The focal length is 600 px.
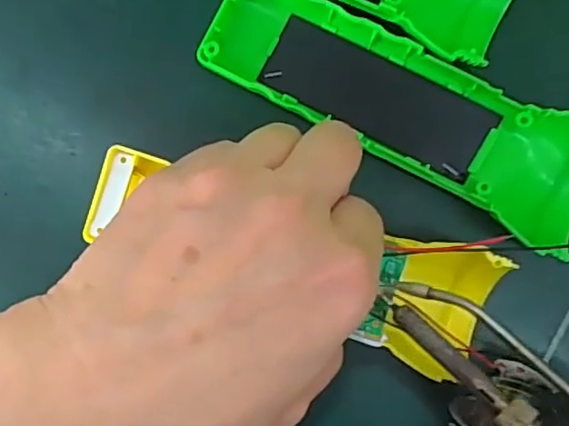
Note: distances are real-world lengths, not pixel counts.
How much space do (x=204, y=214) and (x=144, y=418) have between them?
0.054m

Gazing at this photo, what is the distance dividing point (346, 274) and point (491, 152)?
0.395ft

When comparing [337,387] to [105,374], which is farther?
[337,387]

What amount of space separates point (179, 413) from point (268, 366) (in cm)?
2.5

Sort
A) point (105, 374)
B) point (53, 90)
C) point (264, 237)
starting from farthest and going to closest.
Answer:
point (53, 90) → point (264, 237) → point (105, 374)

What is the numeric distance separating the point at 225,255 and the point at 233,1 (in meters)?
0.131

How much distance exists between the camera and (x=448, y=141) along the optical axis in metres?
0.292

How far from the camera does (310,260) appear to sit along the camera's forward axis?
158 millimetres

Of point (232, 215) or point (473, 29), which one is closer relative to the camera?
point (232, 215)

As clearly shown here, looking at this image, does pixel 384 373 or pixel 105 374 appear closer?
pixel 105 374

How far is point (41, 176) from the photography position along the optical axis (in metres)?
0.256

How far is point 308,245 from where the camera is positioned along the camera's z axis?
15.9cm

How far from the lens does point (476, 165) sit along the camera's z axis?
25.4cm

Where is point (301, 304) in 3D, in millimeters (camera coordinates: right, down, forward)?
(3, 24, 154)

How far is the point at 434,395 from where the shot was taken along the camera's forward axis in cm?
26.5

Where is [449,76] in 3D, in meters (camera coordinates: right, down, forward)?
(0.060, -0.051, 0.249)

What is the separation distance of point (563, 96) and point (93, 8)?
199 mm

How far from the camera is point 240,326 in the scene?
14.9 centimetres

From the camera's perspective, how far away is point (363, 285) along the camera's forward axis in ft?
0.532

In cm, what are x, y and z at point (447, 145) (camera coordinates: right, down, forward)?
(7.1, -2.9, 29.3)

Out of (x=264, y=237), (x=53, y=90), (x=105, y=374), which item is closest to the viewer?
(x=105, y=374)

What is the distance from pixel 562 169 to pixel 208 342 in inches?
6.76

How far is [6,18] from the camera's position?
254 mm
